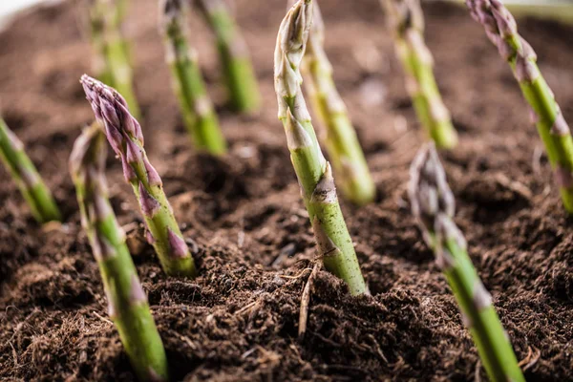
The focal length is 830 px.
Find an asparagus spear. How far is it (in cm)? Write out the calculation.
Location: (140, 178)
Opposite edges: (85, 74), (186, 275)
Size in pixels = √((186 − 85)² + (275 − 74)²) = 225 px
Real size ≈ 10.0 cm
Distance from the camera = focal length × real size / size in pixels = 830 × 10.0 / 225 = 36.9 cm
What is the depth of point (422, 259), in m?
0.433
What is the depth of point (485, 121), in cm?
55.0
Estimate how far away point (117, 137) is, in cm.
36.6
